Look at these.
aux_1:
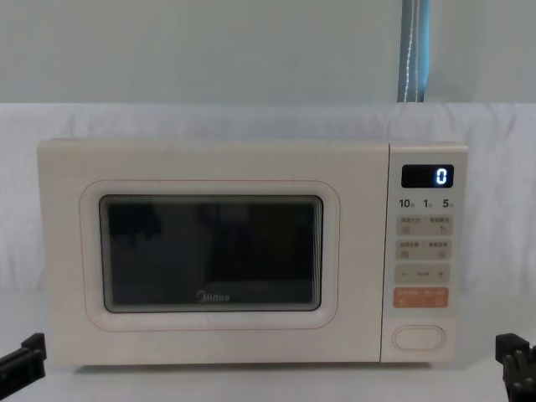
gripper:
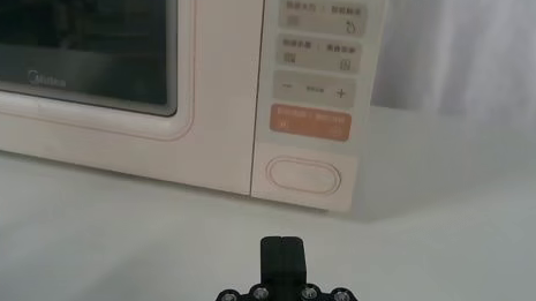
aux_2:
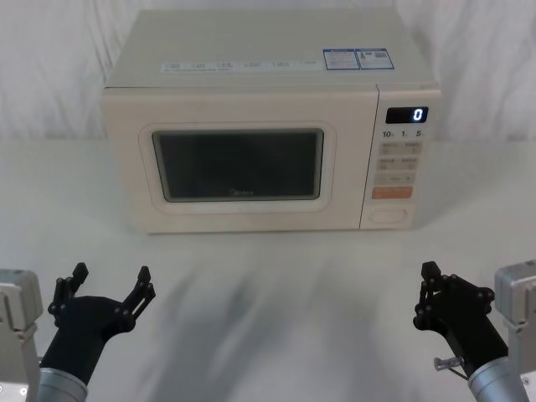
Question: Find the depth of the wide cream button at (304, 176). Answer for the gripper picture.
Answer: 35.4cm

